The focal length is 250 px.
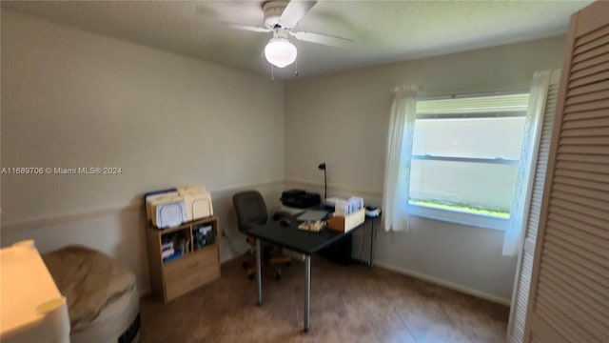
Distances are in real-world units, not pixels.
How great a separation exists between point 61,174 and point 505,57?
3.92m

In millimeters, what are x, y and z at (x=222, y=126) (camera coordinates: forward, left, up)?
(3074, 1009, 554)

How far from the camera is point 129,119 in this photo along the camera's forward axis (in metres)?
2.34

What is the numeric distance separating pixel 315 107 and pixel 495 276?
110 inches

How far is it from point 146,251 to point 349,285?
2.16 meters

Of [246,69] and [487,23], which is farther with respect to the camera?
[246,69]

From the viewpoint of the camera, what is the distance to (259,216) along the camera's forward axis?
10.6ft

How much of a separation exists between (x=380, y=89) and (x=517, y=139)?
4.65 ft

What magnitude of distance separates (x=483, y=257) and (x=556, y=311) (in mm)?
1814

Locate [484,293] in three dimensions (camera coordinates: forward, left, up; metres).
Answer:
(2.52, -1.81, -1.23)

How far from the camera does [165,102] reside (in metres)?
2.55

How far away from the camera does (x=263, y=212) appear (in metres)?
3.28

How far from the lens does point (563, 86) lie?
94 centimetres

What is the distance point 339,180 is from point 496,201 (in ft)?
5.57

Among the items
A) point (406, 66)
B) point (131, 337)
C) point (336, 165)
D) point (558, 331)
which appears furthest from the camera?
point (336, 165)

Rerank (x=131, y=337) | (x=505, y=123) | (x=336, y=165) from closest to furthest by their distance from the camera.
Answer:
(x=131, y=337), (x=505, y=123), (x=336, y=165)

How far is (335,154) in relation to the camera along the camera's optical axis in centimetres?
340

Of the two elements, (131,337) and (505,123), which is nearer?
(131,337)

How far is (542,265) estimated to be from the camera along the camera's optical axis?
1004 mm

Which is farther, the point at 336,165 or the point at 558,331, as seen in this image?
the point at 336,165

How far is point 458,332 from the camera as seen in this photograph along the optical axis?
210cm

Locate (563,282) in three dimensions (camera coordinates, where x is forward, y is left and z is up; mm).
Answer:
(907, -938, -401)

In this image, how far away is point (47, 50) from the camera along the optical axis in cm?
189
